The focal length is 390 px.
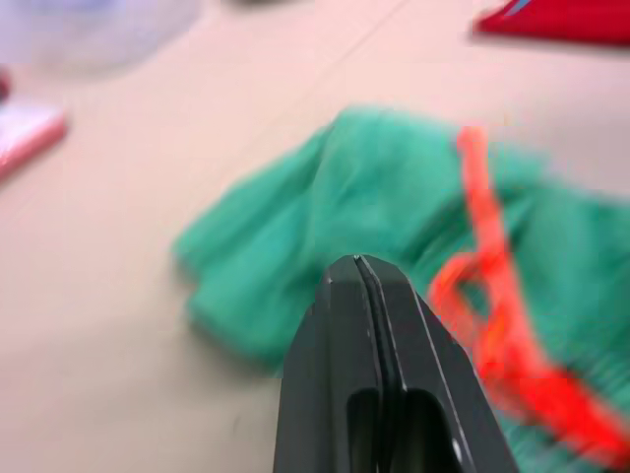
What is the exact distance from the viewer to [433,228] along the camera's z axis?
0.476ft

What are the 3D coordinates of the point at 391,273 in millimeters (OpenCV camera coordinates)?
(15, 7, 77)

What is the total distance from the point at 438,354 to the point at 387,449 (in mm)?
17

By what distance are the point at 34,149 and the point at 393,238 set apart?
322 mm

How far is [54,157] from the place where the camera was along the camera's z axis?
12.54 inches

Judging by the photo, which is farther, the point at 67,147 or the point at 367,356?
the point at 67,147

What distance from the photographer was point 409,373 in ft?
0.19

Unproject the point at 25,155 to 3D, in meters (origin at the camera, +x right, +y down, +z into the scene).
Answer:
(-0.236, -0.066, 0.312)

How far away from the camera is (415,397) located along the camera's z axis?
0.06 meters

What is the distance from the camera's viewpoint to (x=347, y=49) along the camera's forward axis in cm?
40.9

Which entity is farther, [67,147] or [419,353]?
[67,147]

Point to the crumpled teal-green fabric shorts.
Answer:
(395, 217)

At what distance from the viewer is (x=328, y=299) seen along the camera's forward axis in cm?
7.0

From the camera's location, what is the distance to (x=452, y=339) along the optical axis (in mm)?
66

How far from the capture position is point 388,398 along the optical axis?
58mm

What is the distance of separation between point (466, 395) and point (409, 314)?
0.051ft

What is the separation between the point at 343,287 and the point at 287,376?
19 millimetres
